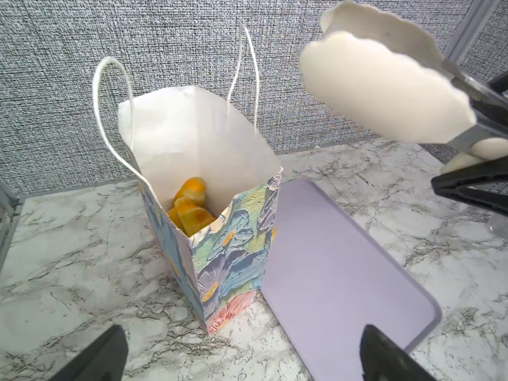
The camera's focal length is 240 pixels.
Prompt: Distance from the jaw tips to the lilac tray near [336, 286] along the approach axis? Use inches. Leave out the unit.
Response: 10

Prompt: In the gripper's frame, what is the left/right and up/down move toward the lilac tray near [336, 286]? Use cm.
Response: 18 to the right and 24 down

